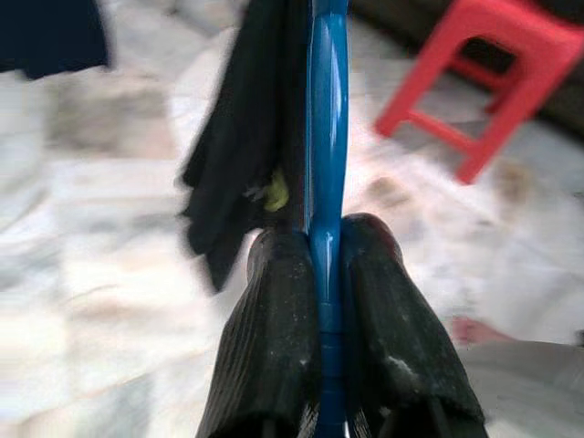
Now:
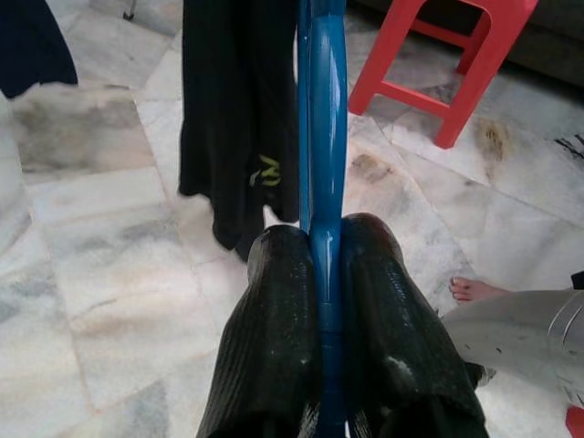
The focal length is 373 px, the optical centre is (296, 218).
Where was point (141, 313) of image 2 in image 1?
[139, 303]
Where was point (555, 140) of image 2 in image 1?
[573, 193]
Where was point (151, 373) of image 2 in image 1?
[139, 365]
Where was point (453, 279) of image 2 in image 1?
[455, 316]
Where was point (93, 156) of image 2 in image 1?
[116, 141]
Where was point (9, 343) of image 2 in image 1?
[5, 313]
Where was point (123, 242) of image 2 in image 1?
[132, 230]
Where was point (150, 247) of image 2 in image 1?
[158, 239]
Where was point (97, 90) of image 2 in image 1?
[129, 78]
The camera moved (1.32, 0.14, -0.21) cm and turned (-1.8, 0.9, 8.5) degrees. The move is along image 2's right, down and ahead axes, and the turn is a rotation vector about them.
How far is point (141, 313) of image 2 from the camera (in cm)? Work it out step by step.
In image 1: (139, 303)
Lens distortion: small
Without the rotation = (139, 303) rotated by (1.8, -0.9, -8.5) degrees = (147, 314)
Disparity in x = 147 − 141 = 6 px, too small to triangulate
Estimated depth ≈ 79.1 cm
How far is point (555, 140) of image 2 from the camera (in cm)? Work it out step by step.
In image 1: (573, 193)
Lens distortion: small
Without the rotation = (573, 193) rotated by (1.8, -0.9, -8.5) degrees = (558, 142)
Disparity in x = 558 − 555 = 3 px, too small to triangulate
Estimated depth ≈ 115.3 cm
